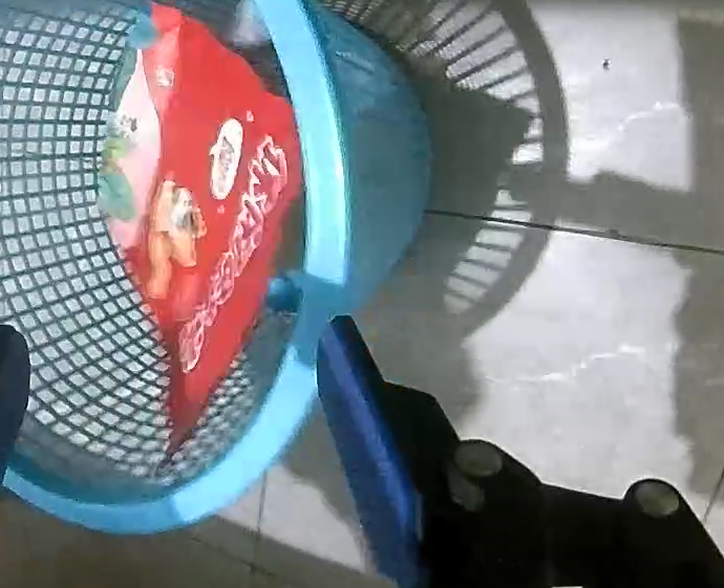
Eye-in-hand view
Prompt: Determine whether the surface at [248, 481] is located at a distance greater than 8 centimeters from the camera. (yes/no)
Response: yes

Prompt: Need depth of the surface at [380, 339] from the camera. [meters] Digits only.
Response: 0.383

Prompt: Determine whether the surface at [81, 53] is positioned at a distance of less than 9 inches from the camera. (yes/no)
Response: no

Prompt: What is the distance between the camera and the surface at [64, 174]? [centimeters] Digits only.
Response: 32.3

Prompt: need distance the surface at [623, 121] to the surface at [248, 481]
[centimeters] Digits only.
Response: 24.9

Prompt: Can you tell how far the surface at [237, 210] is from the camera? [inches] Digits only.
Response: 9.3

